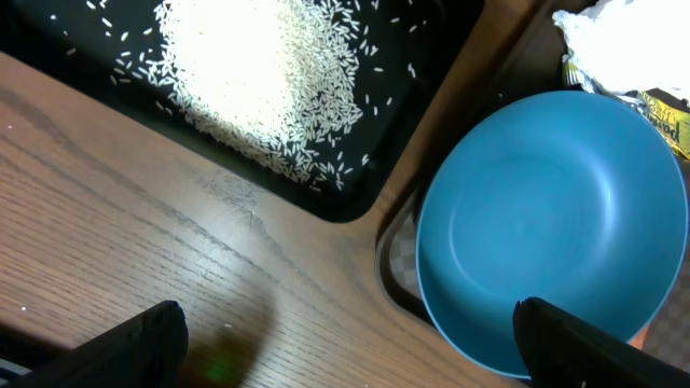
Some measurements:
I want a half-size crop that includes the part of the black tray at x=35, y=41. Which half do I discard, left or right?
right

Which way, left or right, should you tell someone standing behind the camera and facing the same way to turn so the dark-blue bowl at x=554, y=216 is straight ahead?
right

